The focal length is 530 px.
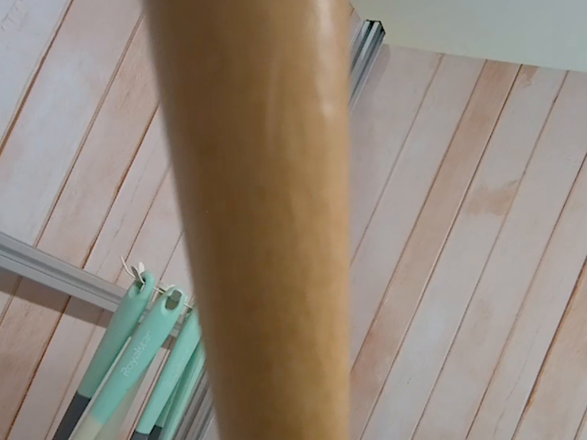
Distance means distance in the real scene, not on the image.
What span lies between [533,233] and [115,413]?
58.0 cm

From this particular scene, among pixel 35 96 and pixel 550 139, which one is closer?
pixel 35 96

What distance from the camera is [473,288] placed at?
2.387 feet

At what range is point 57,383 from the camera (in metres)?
0.649

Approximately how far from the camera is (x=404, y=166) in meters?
0.849

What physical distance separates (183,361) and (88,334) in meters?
0.317

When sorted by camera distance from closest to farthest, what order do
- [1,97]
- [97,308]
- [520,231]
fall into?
[1,97]
[97,308]
[520,231]

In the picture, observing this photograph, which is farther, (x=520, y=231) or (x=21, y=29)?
(x=520, y=231)

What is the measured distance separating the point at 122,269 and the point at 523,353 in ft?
1.726

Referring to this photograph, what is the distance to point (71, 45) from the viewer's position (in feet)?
1.956

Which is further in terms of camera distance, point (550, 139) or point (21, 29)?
point (550, 139)

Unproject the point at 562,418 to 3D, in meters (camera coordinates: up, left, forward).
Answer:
(-0.229, -0.331, 0.614)

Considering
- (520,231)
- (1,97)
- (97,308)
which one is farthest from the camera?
(520,231)

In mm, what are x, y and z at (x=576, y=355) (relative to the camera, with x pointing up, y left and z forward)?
(-160, -353, 636)

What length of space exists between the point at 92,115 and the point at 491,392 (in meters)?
0.576

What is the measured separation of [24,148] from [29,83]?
5.9 centimetres

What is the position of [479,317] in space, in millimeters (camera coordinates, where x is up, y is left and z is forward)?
(-127, -254, 709)

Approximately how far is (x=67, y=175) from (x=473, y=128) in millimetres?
564

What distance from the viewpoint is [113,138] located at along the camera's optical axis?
0.649 metres

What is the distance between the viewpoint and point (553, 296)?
2.219 ft

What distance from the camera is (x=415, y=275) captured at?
774 millimetres

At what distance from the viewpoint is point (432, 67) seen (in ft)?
2.919

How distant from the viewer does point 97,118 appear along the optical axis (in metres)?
0.630
